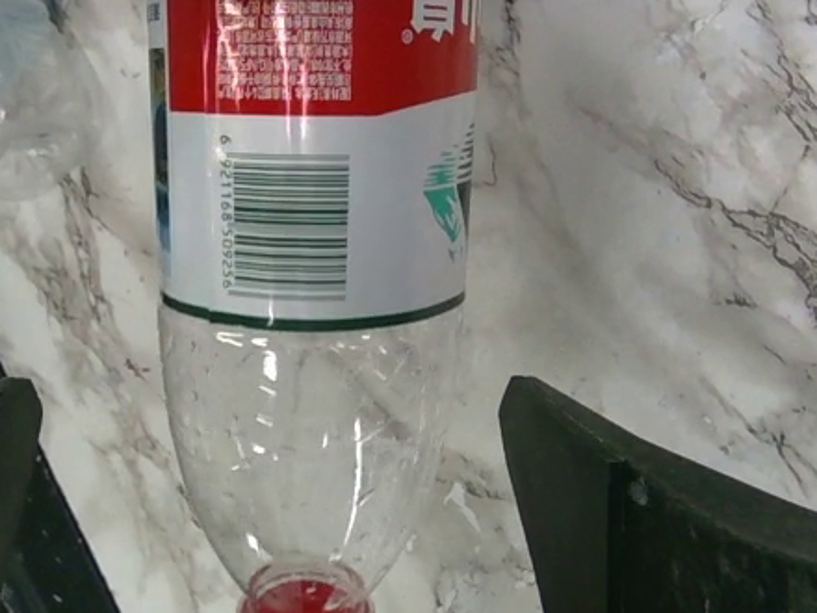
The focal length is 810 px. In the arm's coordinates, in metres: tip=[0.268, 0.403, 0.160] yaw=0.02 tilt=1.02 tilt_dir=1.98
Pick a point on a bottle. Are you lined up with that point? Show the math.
Bottle: pixel (309, 54)
Where the gripper would land if lowered straight down: (264, 392)
Error right in the image ~ 0.020 m
Error up in the image ~ 0.055 m
Image right, in the arm's axes = (cos(yaw), sin(yaw)) = (cos(0.02), sin(0.02)) = (1.000, 0.020)
Image up, in the arm's axes = (-sin(yaw), cos(yaw)) = (-0.020, 1.000)
Move = error right * image right + error up * image up = 0.020 * (1.000, 0.020) + 0.055 * (-0.020, 1.000) = (0.019, 0.055) m
Target = tip + move = (0.268, 0.403) + (0.019, 0.055) = (0.287, 0.458) m
Distance to move = sqrt(0.019**2 + 0.055**2) = 0.058 m
Lined up (within 0.02 m)? 0.058 >= 0.02, so no
